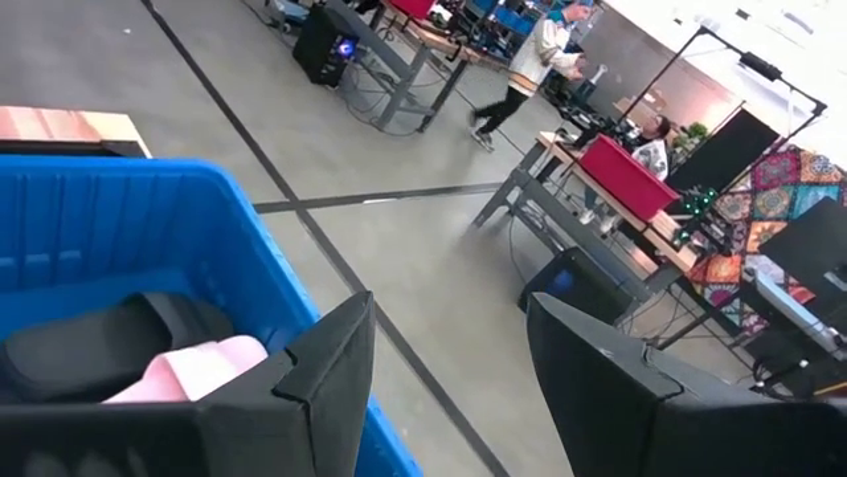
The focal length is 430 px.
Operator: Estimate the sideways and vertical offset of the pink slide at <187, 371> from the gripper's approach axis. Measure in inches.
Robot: Left 10.2 in, then down 9.4 in.
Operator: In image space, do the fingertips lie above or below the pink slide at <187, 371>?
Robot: Above.
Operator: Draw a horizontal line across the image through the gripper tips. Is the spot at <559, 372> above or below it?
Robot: Below.
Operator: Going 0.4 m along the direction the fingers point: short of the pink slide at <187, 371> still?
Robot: No.
